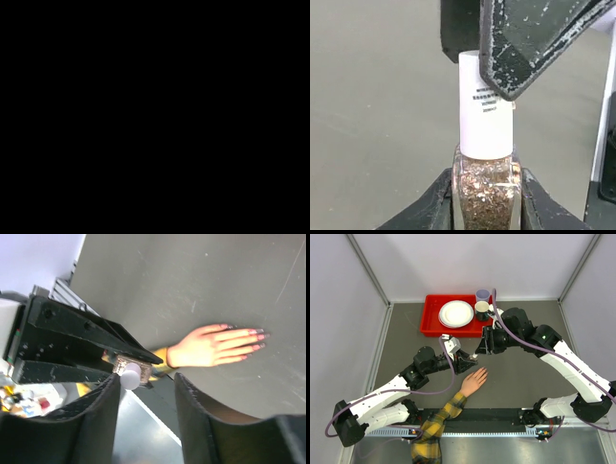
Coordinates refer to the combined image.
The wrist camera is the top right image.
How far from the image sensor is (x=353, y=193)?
41.5cm

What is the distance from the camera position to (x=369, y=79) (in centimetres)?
52.4

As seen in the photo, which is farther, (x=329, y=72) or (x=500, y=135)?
(x=329, y=72)

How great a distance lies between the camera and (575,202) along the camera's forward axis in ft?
1.474

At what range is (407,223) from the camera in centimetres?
9.1

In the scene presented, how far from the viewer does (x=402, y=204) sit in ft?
1.362

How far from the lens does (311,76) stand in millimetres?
513

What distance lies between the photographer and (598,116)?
0.550 metres

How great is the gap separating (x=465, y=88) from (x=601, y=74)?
0.563 m

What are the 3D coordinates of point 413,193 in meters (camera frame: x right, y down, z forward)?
(-0.056, 0.089, 0.426)

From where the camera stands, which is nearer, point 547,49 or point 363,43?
point 547,49

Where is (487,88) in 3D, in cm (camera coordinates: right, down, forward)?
(0.7, -0.7, 10.2)

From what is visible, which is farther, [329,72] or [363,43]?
[363,43]

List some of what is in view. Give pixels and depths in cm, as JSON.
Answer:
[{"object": "small bottle", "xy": [485, 219], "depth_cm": 10.8}, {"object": "white cap", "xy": [487, 117], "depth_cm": 10.3}]

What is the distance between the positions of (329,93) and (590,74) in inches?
15.81

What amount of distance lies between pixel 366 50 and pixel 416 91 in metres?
0.106

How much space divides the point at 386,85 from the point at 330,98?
74 millimetres

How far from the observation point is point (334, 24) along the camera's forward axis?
1.919 ft
